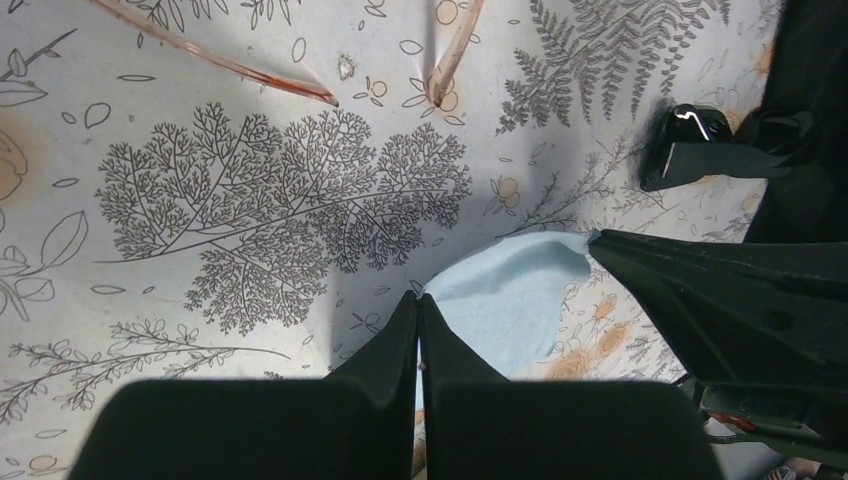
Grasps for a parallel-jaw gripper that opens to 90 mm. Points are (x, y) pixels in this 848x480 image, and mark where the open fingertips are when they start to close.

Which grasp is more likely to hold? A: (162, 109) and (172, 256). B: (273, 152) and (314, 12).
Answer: B

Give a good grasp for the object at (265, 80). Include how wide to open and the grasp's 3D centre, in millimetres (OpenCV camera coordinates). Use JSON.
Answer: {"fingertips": [[281, 124], [301, 42]], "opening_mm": 26, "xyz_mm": [-42, -50, 133]}

